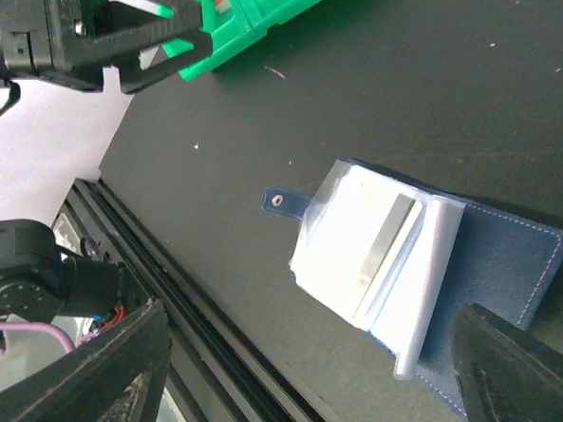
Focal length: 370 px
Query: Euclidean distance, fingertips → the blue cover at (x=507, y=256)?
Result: 140 millimeters
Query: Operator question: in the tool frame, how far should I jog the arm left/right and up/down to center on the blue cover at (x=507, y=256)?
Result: right: 102 millimeters / down: 39 millimeters
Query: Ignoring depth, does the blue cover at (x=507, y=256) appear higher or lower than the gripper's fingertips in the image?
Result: higher
